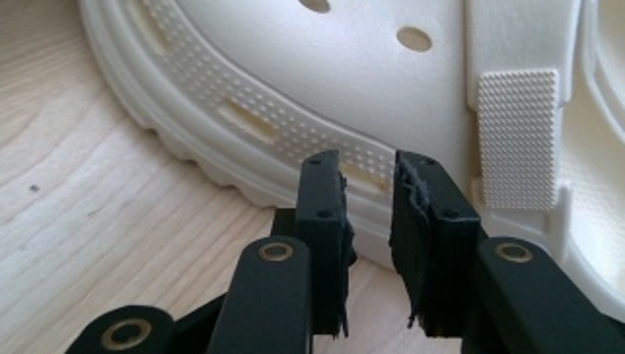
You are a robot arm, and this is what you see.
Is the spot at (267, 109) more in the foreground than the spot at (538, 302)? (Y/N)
N
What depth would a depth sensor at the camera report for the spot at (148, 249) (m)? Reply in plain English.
From the viewpoint of this photo, the spot at (148, 249) is 0.132 metres away.
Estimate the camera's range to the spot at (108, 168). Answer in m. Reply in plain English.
The camera sees the spot at (108, 168) at a depth of 0.134 metres.
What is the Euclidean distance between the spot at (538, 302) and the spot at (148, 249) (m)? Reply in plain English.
The direct distance between the spot at (538, 302) and the spot at (148, 249) works out to 0.110 metres.
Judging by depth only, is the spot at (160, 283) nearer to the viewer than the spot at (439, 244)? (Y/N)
N
